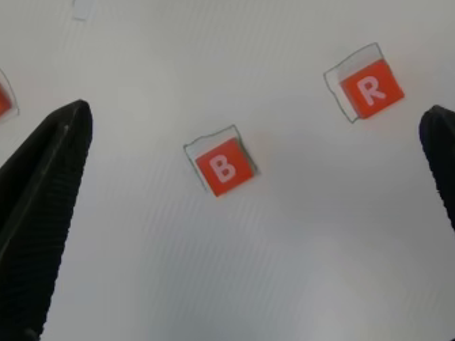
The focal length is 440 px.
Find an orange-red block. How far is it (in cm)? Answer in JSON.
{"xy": [224, 165], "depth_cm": 29.4}
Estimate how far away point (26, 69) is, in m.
0.314
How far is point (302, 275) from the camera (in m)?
0.307
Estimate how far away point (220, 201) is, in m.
0.309
